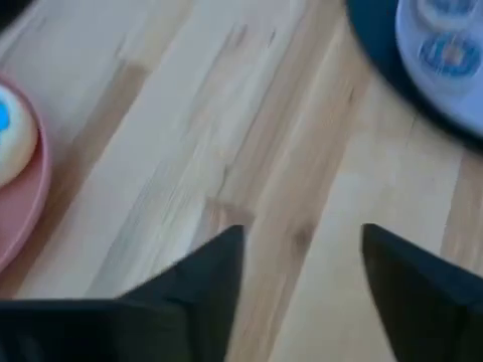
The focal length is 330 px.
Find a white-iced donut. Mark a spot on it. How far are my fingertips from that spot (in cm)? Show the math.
Where the fingertips would meet: at (306, 241), depth ≈ 11.0 cm
White-iced donut: at (447, 14), depth ≈ 27.2 cm
Ahead = object depth - fingertip depth = 27.2 - 11.0 = 16.2 cm
Right of the fingertips ≈ 13.4 cm
Down from the fingertips ≈ -16.3 cm
Straight-line distance = √(ahead² + right² + down²) = √(16.2² + 13.4² + (-16.3)²) = 26.6 cm
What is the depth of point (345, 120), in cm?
26.6
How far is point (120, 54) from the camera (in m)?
0.28
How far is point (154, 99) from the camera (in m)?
0.27
